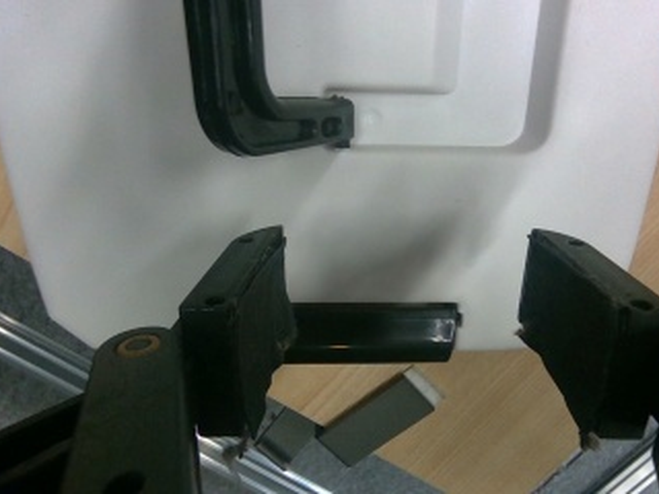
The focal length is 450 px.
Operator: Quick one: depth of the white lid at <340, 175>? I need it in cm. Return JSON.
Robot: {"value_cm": 12.0}
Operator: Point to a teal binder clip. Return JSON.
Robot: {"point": null}
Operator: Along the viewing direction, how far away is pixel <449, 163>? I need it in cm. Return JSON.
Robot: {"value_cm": 11.9}
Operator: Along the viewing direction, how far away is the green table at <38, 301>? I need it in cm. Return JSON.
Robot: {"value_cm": null}
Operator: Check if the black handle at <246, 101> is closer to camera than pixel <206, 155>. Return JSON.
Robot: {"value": true}
